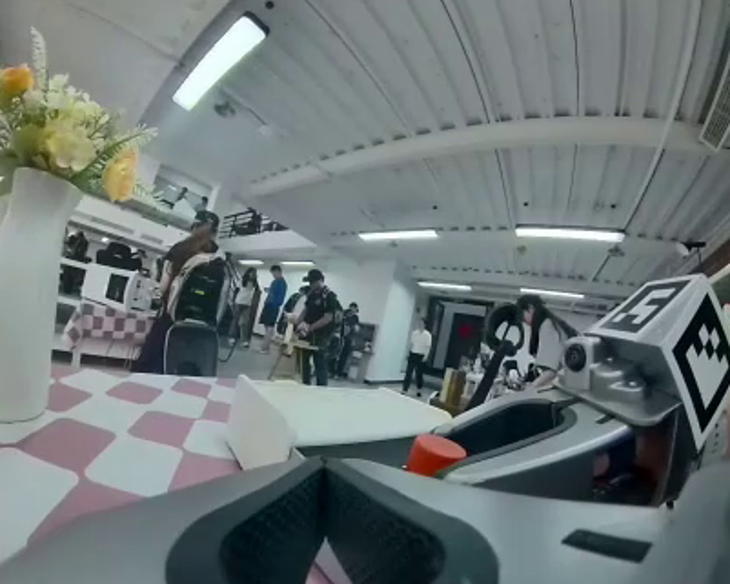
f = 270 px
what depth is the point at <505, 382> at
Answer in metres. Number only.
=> 4.86
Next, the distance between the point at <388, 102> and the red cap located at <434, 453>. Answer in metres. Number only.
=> 2.65
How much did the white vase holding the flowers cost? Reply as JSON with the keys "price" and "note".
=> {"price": null, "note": "The price can't be told from the photo."}
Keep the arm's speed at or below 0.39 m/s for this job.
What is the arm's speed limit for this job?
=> 0.39 m/s
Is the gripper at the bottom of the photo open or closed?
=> The gripper looks closed, with its fingertips meeting.
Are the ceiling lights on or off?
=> They are on.
